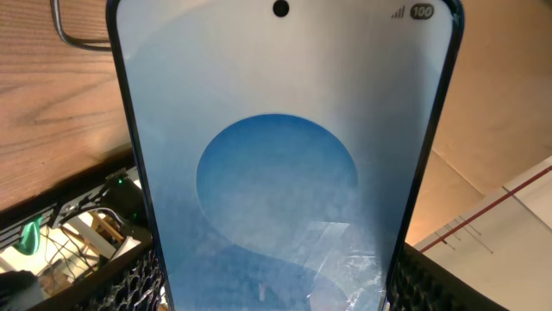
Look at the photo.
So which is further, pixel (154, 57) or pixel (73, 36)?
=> pixel (73, 36)
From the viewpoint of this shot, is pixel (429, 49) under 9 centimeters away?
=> yep
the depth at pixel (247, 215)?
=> 8.3 centimeters
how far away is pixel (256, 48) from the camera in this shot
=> 6.4 centimeters
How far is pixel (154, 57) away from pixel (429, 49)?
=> 6.3 centimeters
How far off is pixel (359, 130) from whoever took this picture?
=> 7.1 centimeters
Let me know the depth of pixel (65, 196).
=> 40.8 centimeters
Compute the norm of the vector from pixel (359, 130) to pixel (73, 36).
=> 27.8 centimeters
